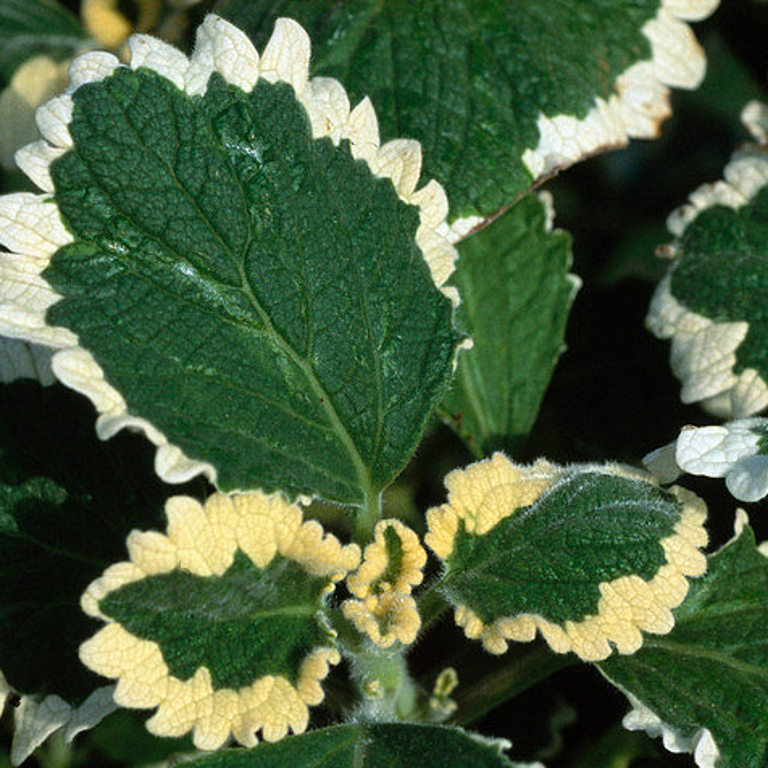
how far away is the green stem near (507, 683) from the camera in this shot
Use meters. Roughly is fine. 0.29
